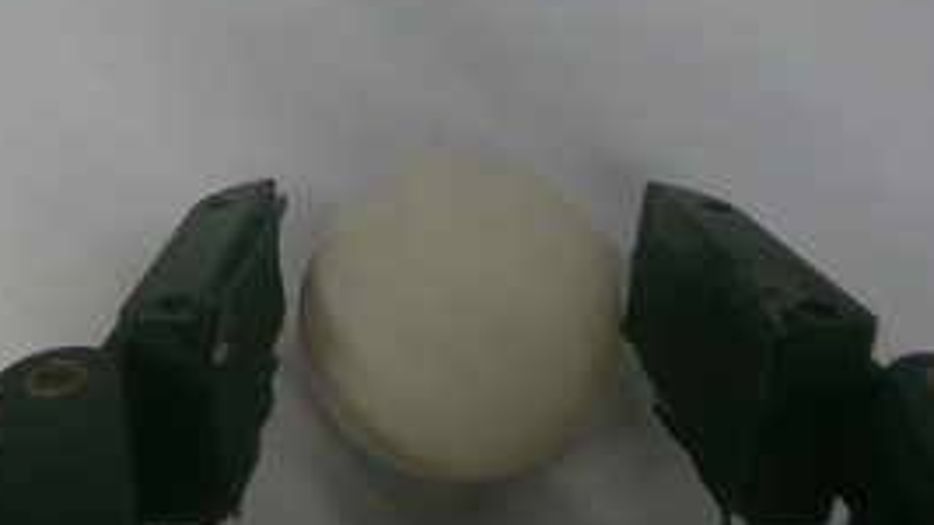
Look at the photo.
Query: teleop here, will the smooth cream-white ball located at (460, 281) fit between the pads at 7 cm open? (Y/N)
Result: Y.
Query: What's the z-distance of the smooth cream-white ball located at (460, 281) from the camera?
Result: Approx. 7.7 cm.
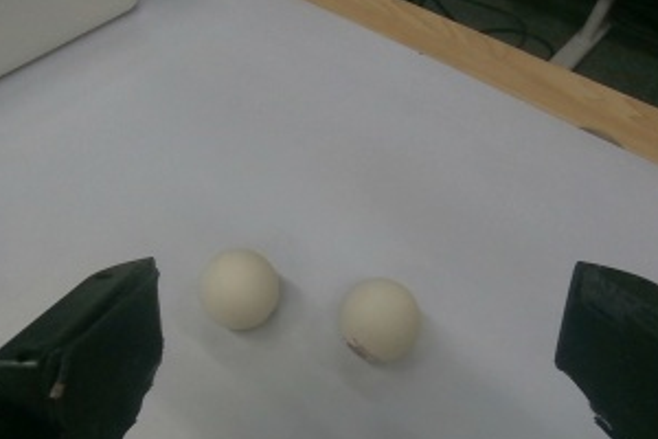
Query: teleop here, will the cream-white ball located at (237, 290) fit between the pads at 2 cm open? (Y/N)
Result: N.
Query: What's the z-distance of the cream-white ball located at (237, 290) from the camera?
Result: Approx. 22.1 cm.
